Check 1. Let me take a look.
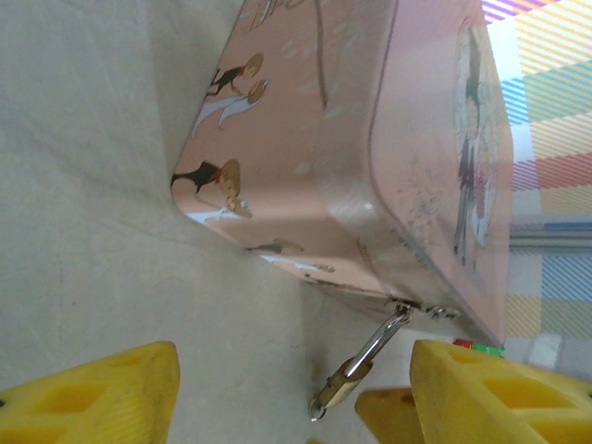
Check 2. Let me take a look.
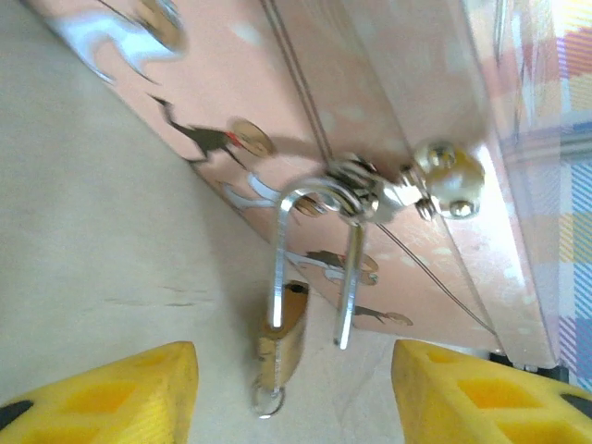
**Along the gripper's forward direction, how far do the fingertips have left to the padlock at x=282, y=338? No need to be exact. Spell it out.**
Two centimetres

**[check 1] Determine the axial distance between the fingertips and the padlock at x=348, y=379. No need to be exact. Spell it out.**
Seven centimetres

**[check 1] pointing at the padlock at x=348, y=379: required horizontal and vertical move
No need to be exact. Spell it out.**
Right by three centimetres and down by nine centimetres

